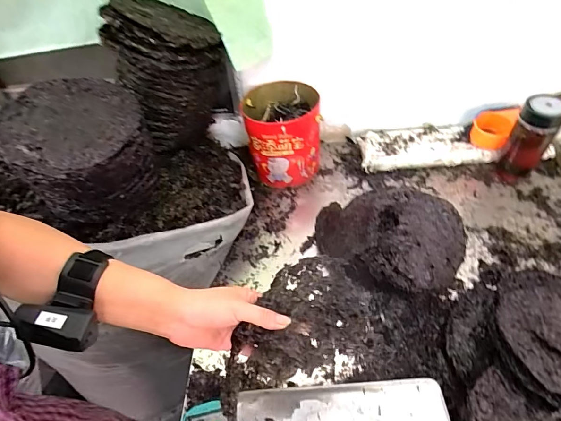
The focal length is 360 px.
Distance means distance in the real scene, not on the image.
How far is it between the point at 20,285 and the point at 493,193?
2.831 feet

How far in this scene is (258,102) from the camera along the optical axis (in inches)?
33.31

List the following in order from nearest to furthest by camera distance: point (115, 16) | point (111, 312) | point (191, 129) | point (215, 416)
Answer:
point (111, 312), point (215, 416), point (115, 16), point (191, 129)

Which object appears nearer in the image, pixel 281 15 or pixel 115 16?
pixel 115 16

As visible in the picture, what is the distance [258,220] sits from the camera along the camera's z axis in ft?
2.60

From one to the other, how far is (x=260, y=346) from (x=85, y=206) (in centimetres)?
38.7

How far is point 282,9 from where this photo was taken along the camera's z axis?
31.10 inches

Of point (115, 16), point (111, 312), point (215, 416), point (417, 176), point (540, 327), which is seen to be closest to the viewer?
point (111, 312)

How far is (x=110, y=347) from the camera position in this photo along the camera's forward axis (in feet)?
2.25

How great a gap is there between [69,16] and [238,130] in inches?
16.68

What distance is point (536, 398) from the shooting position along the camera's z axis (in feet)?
1.56

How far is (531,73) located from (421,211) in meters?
0.45

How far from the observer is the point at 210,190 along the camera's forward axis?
0.71 m

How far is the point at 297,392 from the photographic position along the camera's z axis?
417 millimetres

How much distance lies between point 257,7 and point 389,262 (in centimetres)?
51.0

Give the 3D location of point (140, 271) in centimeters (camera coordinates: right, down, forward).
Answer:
(-14.7, 6.4, 37.9)

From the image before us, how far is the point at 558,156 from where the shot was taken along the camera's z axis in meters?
0.83

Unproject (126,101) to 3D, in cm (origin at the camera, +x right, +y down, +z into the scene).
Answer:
(-24.8, -17.5, 57.8)

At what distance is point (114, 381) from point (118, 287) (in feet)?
1.85

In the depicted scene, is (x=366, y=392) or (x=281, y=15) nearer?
(x=366, y=392)

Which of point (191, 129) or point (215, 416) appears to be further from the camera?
point (191, 129)

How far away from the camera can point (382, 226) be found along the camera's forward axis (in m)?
0.66

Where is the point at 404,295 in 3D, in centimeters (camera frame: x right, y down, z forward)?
(22.3, 15.1, 65.4)
